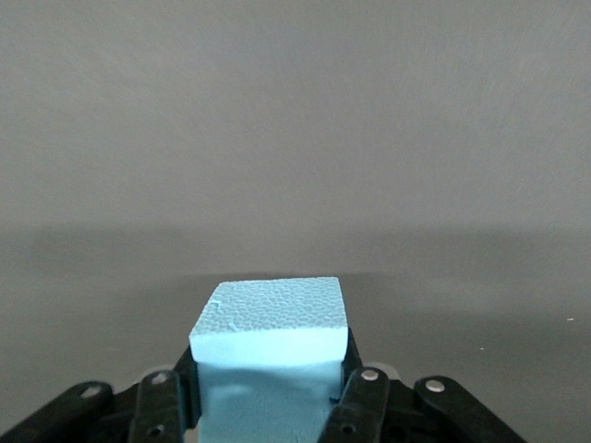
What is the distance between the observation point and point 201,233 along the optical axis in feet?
0.78

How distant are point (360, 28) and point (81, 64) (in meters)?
0.17

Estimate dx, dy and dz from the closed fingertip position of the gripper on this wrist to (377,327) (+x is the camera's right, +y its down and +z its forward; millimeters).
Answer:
(64, 7, 80)

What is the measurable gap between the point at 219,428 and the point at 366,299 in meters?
0.13

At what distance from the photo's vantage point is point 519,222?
9.03 inches

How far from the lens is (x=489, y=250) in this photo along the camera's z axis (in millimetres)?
233

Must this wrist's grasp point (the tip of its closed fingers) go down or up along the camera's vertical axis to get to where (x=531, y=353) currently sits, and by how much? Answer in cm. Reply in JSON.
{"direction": "down", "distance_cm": 2.6}

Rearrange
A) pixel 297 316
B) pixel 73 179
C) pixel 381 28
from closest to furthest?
1. pixel 297 316
2. pixel 381 28
3. pixel 73 179

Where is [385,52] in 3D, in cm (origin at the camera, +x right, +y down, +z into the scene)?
(5.2, -10.4, 21.3)

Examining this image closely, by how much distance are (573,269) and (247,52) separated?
25.2 centimetres

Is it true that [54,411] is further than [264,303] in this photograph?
No

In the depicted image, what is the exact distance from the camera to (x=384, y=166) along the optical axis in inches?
8.87

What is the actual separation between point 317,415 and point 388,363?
0.13 metres

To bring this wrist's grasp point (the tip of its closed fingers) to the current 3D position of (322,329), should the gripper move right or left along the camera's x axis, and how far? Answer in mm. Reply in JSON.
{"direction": "right", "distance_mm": 19}

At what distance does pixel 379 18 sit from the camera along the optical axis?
0.21m

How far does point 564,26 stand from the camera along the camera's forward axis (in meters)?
0.21

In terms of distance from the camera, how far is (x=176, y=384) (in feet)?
0.37

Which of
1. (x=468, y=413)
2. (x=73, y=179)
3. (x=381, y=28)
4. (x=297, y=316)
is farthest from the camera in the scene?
(x=73, y=179)

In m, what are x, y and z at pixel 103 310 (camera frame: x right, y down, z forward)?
(-0.136, 0.060, 0.249)

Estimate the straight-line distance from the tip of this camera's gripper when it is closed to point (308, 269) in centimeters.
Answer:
8.3

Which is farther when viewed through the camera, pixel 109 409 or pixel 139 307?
pixel 139 307

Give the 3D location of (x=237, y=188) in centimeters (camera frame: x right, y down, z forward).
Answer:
(-3.9, -2.4, 23.1)

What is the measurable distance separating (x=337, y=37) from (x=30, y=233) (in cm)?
23.8

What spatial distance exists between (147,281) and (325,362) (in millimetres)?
160

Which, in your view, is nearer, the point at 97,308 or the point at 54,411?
the point at 54,411

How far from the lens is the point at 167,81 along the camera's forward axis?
0.22 metres

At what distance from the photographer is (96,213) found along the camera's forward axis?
236 mm
